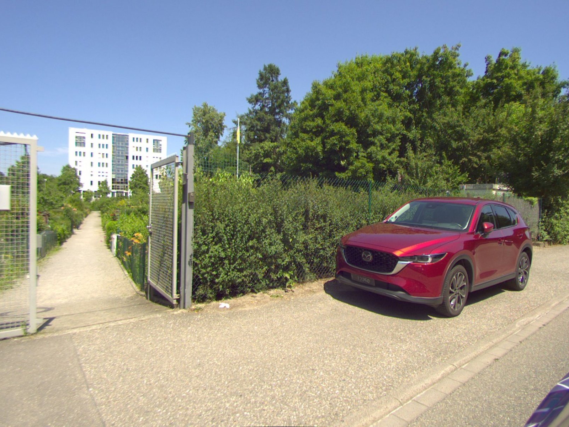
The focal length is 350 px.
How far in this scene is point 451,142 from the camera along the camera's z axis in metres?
28.2

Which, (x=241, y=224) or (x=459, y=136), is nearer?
(x=241, y=224)

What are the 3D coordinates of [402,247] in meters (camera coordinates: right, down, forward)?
(1.58, 0.44, 4.73)

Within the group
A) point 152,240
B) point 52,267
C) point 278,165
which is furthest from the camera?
point 278,165

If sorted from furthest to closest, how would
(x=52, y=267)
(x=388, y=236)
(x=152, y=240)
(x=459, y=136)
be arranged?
(x=459, y=136)
(x=52, y=267)
(x=152, y=240)
(x=388, y=236)

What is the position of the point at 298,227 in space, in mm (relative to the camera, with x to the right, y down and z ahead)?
(230, 226, 5719)

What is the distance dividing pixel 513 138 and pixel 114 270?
16317mm

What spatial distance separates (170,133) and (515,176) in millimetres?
15467

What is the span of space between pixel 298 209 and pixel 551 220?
12923 millimetres

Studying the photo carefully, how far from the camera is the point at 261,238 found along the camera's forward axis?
5.49 meters

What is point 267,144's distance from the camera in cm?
4285

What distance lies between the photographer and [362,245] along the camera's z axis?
5141 millimetres

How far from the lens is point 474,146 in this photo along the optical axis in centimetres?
2355

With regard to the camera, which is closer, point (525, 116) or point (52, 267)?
point (52, 267)

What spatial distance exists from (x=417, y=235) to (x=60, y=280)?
9.62 metres

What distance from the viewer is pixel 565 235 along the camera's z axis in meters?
14.6

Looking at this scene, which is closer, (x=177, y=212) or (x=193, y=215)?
(x=193, y=215)

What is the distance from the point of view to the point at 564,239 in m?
15.1

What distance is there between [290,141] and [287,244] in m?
23.2

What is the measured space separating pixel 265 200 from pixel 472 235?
3.23 metres

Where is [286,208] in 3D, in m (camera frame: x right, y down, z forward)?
(0.03, -0.08, 5.99)

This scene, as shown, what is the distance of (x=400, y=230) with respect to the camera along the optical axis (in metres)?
5.32

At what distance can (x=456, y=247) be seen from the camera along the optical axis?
484 centimetres
